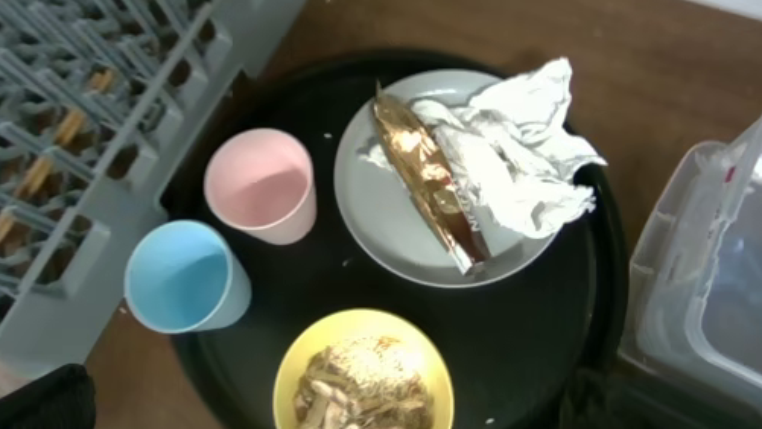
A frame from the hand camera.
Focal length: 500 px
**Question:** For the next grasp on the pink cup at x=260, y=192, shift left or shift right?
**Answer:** Left, as far as I can tell.

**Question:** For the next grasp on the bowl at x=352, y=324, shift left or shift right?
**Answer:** Right, as far as I can tell.

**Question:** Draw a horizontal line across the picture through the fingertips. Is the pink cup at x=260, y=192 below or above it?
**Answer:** In the picture, the pink cup at x=260, y=192 is above the fingertips.

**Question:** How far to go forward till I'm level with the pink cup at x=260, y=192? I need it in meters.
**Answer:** I'd say 0.294 meters.

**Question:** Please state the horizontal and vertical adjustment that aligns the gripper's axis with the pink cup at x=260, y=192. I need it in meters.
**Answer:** You'd move 0.054 meters left and 0.079 meters down.

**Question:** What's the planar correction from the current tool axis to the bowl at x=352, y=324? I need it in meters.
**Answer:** It's 0.018 meters right and 0.156 meters down in the gripper's frame.

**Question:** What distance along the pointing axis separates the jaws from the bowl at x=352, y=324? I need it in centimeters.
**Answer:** About 22.5 centimeters.

